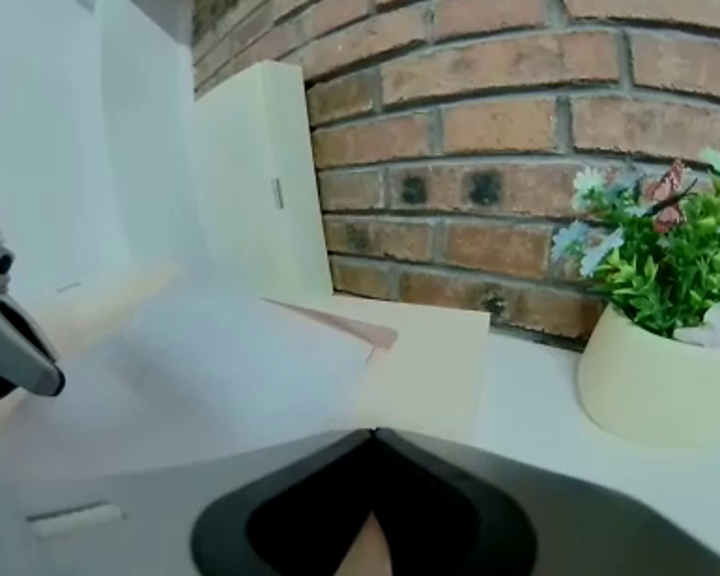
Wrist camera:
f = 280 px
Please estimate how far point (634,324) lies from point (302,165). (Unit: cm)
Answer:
37.0cm
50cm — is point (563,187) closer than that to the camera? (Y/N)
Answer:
Y
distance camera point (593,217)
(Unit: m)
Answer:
0.194m
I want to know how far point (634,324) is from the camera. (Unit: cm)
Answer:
13.1cm
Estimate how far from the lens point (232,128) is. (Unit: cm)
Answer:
33.3cm
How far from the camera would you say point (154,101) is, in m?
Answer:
0.462m
